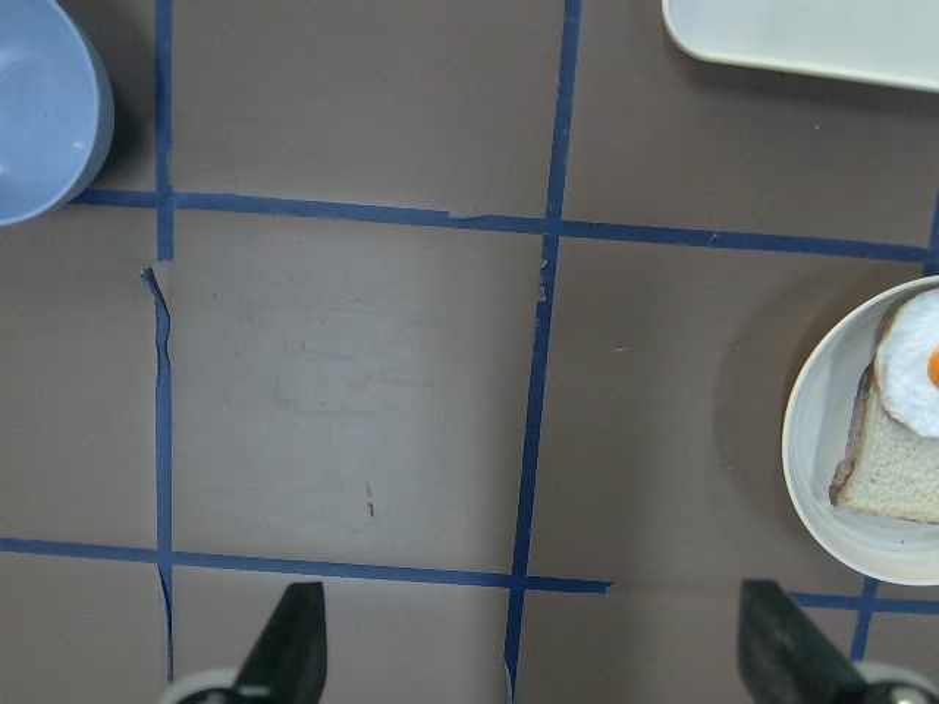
how much to nudge the hand left or right for the plate at (810,471)
Answer in a sentence.
The left-right offset of the plate at (810,471) with respect to the end effector is 8.0 inches to the right.
How far forward along the approach axis does the plate at (810,471) sit relative to the gripper's fingertips? Answer in a sentence.
In the gripper's forward direction, the gap from the tips to the plate at (810,471) measures 10.9 inches.
